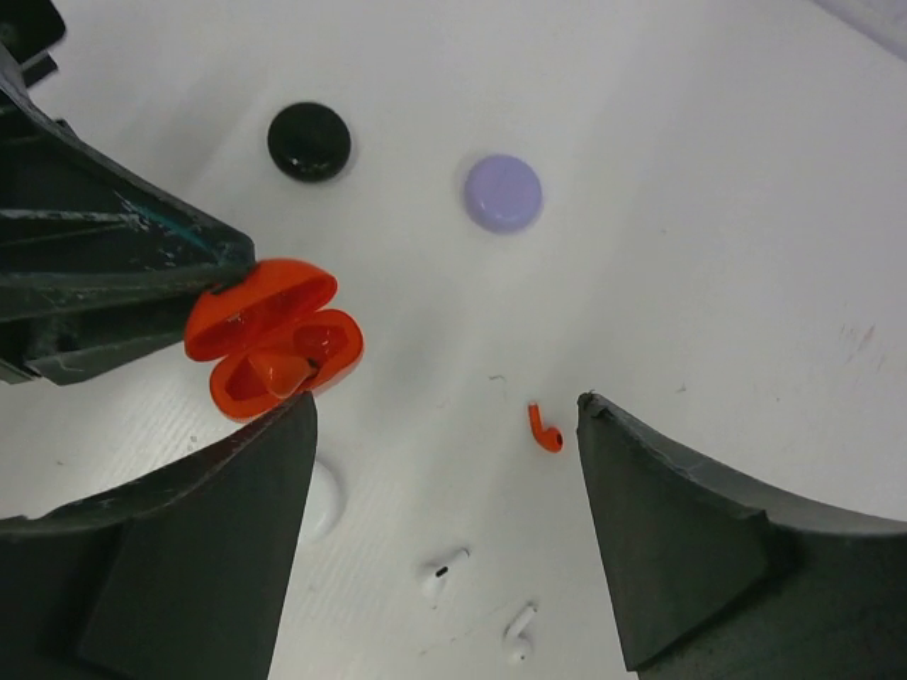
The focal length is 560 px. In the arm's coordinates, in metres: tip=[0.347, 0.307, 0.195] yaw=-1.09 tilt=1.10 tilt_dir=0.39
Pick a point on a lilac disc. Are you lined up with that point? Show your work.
Lilac disc: at (502, 191)
Where the gripper would land if lowered vertically: (397, 431)
Gap right in the image ~ 0.060 m
Gap up in the image ~ 0.145 m
Image right, in the arm's axes = (cos(yaw), sin(yaw)) = (cos(-1.09), sin(-1.09)) = (0.462, -0.887)
Image up, in the arm's axes = (-sin(yaw), cos(yaw)) = (0.887, 0.462)
Move = gap right * image right + gap up * image up = 0.060 * (0.462, -0.887) + 0.145 * (0.887, 0.462) = (0.156, 0.014) m
New position = tip + move = (0.347, 0.307) + (0.156, 0.014) = (0.503, 0.321) m
Length of the move = sqrt(0.156**2 + 0.014**2) = 0.157 m
Lined up (within 0.02 m)? 0.157 >= 0.02, so no
